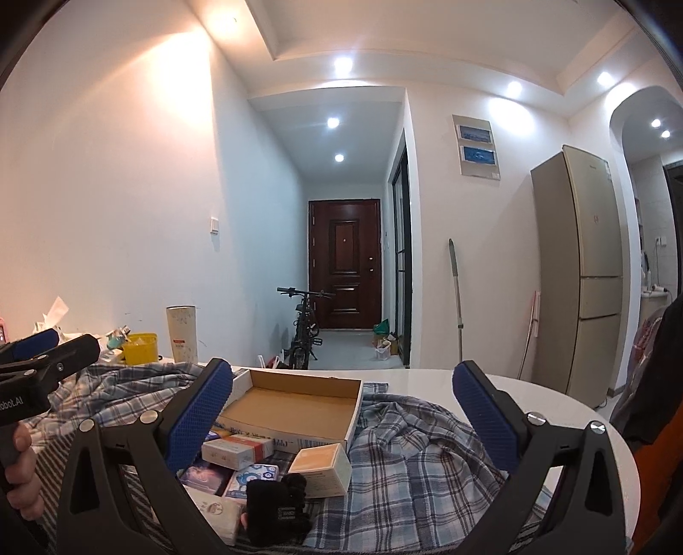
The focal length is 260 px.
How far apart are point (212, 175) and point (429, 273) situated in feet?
4.839

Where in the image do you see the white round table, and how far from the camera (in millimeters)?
[534,397], 386 millimeters

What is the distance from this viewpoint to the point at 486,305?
155.7 centimetres

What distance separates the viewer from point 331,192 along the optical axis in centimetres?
430.8

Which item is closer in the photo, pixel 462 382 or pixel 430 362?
pixel 462 382

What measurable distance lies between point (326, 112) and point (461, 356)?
2.315 metres

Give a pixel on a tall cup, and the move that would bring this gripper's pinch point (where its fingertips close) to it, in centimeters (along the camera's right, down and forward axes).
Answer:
(182, 333), offset (-39.6, 8.5, 43.7)

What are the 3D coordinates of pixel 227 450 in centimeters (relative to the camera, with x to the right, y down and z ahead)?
(-12.6, 18.3, 23.0)

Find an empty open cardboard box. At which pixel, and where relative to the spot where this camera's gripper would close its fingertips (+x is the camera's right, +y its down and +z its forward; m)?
(290, 408), offset (-0.090, 0.184, 0.300)

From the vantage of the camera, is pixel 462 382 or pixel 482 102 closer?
pixel 462 382

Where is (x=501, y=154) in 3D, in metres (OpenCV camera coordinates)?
(1.193, -0.967, 1.502)

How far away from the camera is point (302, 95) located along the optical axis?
1.697m

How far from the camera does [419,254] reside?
1646 millimetres

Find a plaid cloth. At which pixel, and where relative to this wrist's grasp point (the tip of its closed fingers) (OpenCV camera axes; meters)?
(427, 465), offset (0.108, 0.189, 0.129)

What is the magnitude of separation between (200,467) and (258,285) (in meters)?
2.085

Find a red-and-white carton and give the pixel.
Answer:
[237, 451]

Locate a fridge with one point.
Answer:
(585, 273)

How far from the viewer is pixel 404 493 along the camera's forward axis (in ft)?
0.697

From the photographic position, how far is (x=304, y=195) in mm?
4051

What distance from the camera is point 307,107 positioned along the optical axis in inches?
76.66

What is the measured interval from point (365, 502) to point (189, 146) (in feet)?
5.022

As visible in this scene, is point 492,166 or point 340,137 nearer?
point 492,166

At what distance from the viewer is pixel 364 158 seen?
3.132m
